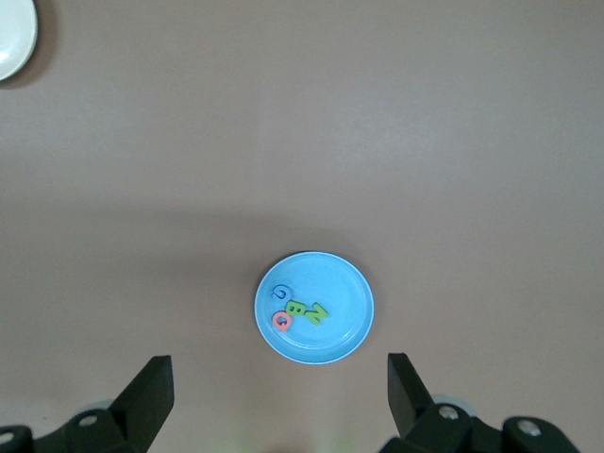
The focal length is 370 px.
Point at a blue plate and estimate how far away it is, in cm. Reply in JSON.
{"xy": [313, 297], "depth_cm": 62.2}
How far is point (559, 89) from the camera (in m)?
0.56
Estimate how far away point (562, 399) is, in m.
0.64
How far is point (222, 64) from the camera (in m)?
0.57
